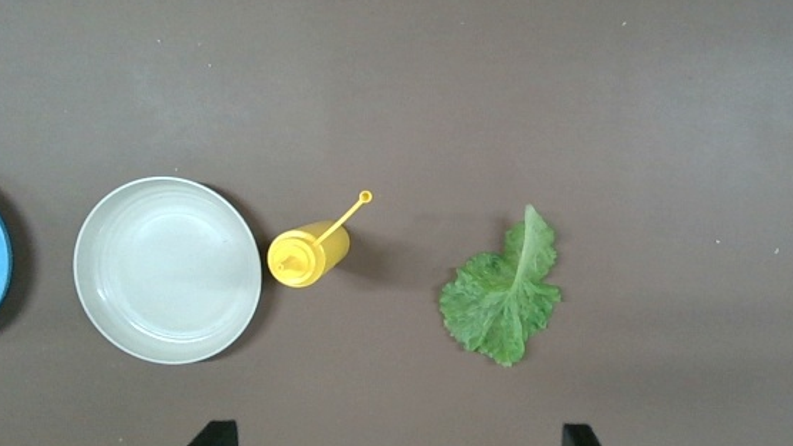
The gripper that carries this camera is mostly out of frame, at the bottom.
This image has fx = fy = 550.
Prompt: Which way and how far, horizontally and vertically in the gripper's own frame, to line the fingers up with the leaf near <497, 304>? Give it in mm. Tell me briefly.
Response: Go 73 mm to the right and 59 mm down.

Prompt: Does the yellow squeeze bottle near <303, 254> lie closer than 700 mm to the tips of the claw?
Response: Yes

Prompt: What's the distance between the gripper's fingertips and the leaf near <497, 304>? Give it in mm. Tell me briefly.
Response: I'd put it at 419 mm.

